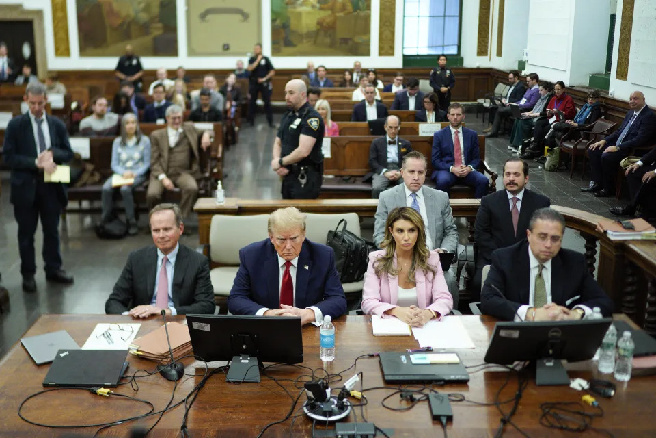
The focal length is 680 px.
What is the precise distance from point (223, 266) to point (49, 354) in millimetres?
2228

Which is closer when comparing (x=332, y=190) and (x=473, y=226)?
(x=473, y=226)

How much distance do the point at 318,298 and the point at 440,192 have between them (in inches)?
67.7

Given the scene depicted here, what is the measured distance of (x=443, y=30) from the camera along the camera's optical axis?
1892 centimetres

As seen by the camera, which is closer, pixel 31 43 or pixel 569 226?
pixel 569 226

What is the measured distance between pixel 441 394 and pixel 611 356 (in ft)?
2.61

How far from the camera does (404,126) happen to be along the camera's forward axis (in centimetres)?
935

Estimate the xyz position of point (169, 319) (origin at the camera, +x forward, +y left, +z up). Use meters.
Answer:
(3.55, 0.83, -0.52)

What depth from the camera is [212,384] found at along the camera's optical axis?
2867 mm

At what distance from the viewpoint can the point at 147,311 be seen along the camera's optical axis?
3.55m

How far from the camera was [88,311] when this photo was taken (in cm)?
557

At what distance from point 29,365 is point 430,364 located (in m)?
1.79

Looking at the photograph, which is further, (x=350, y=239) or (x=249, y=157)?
(x=249, y=157)

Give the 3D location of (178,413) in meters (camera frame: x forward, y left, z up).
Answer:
(2.64, 0.58, -0.76)

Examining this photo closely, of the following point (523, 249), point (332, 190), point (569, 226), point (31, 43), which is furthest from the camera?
point (31, 43)

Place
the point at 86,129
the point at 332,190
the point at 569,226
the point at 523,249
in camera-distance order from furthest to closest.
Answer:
1. the point at 86,129
2. the point at 332,190
3. the point at 569,226
4. the point at 523,249

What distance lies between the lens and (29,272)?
6.09m

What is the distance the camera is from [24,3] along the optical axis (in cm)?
1716

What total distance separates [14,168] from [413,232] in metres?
3.92

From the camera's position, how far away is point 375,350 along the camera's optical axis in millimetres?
3150

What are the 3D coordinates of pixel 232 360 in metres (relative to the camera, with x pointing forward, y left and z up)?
(2.95, 0.42, -0.62)

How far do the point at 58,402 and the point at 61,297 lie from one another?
3.40 meters

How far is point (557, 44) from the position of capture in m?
13.5
